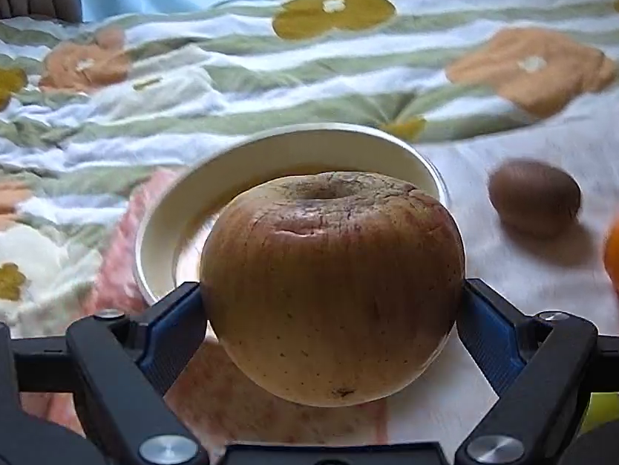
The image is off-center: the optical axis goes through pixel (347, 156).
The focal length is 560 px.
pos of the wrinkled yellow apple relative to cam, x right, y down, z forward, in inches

[0.0, 0.9, 4.6]

